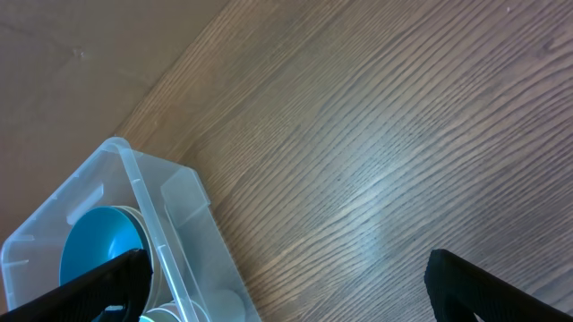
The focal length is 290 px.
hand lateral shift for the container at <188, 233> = left by 14.5 cm
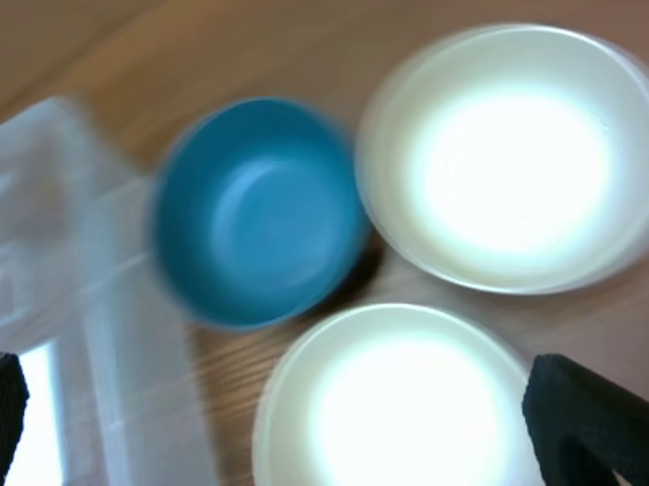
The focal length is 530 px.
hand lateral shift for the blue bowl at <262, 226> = left by 0.6 cm
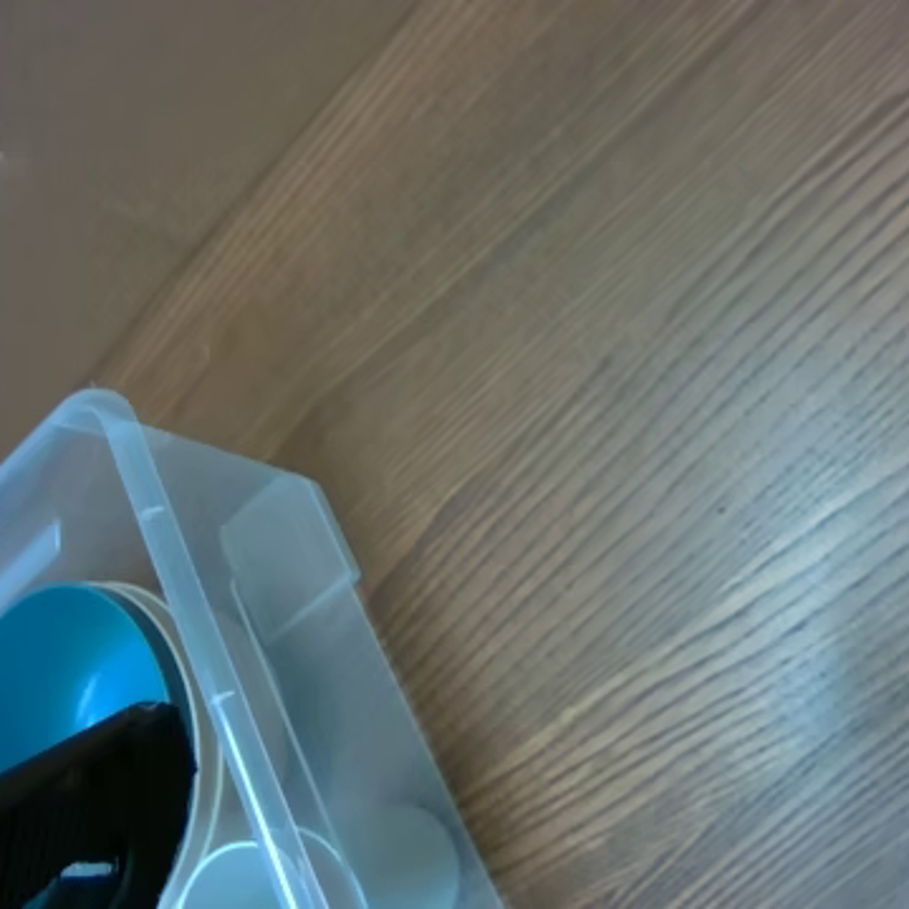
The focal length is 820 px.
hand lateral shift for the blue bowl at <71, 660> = left by 26.5 cm
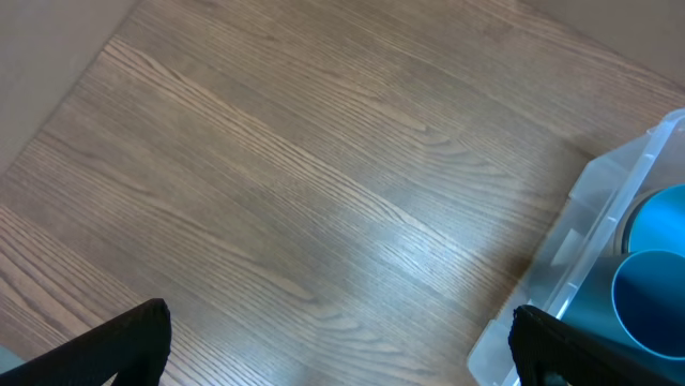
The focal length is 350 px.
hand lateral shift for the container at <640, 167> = right by 30.8 cm
